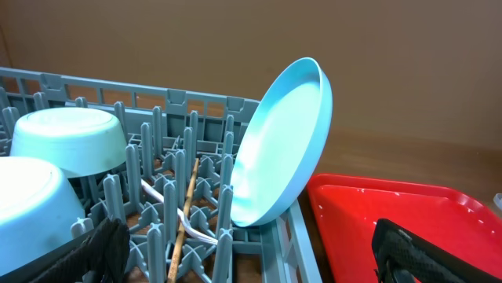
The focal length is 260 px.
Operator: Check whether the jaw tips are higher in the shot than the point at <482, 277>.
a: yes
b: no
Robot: a: yes
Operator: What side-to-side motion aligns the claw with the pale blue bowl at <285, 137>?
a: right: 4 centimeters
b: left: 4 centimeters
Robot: a: right: 4 centimeters
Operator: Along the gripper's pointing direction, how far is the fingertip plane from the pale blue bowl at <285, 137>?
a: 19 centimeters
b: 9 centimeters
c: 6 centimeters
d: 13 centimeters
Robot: a: 19 centimeters
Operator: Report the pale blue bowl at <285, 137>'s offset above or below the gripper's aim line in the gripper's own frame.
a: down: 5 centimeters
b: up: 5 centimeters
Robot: a: down: 5 centimeters
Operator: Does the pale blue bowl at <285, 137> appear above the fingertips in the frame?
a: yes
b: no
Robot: a: yes
